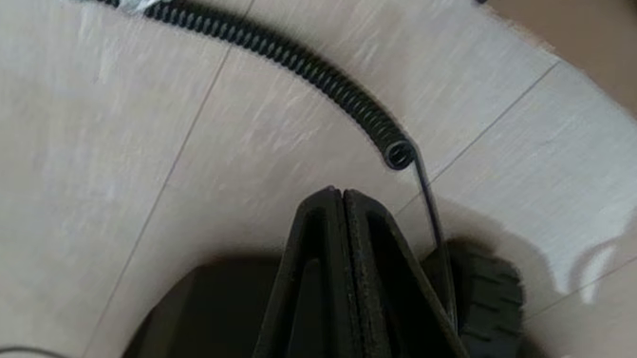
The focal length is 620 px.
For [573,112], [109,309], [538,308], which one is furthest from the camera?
[109,309]

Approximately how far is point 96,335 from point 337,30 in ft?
2.01

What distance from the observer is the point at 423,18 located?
0.43 metres

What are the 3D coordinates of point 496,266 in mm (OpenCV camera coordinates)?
(152, 75, 532)

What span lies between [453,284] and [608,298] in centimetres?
17.0

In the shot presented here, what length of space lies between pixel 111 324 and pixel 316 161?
445 millimetres

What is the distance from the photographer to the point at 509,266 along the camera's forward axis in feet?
1.76

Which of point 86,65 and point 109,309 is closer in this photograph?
point 86,65

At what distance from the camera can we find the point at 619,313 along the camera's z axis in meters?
0.60

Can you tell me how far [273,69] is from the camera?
18.98 inches

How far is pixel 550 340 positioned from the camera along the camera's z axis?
644mm

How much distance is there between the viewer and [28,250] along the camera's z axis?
28.52 inches

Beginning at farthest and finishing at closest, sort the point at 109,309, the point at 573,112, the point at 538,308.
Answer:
the point at 109,309 → the point at 538,308 → the point at 573,112

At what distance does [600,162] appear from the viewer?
1.597ft

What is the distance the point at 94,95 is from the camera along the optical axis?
1.746 ft

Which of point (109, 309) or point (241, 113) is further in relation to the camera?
point (109, 309)

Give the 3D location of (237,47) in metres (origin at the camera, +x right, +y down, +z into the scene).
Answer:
(-0.062, -0.099, 0.472)

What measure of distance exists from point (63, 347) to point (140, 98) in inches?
21.39

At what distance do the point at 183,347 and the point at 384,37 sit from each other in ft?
1.00

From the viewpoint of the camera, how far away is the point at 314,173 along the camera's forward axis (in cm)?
54.9

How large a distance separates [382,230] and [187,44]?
1.309ft

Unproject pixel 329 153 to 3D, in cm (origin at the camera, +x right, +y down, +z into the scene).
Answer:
(0.8, -2.1, 53.3)

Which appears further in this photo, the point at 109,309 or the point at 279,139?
the point at 109,309
